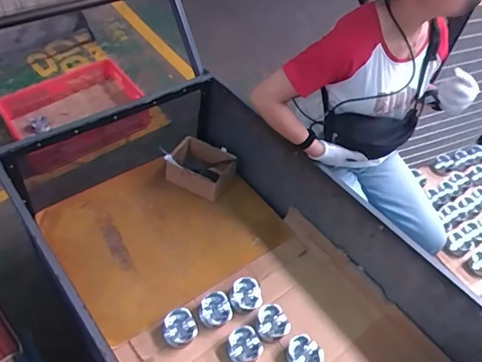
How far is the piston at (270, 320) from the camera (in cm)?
119.8
